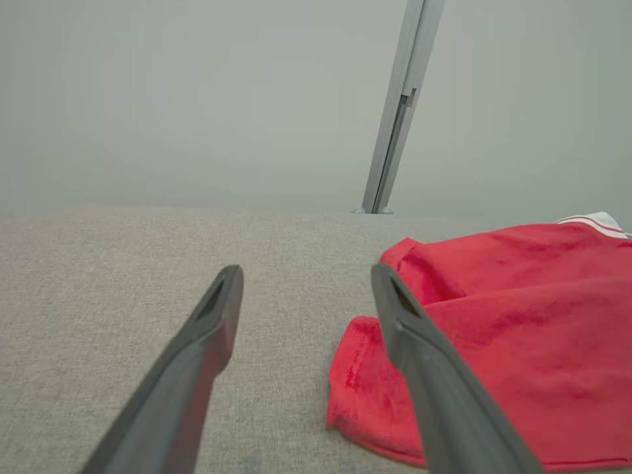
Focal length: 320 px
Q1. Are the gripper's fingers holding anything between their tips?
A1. No, there is nothing between the fingertips.

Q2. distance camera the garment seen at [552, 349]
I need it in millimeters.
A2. Its depth is about 217 mm.

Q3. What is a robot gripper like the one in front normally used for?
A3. Grasping and picking things up

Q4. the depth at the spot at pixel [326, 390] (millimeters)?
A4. 195 mm or so.

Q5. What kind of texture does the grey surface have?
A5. Fine and speckled, like woven fabric

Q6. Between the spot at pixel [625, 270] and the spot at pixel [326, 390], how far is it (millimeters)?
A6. Looks like 365 mm.

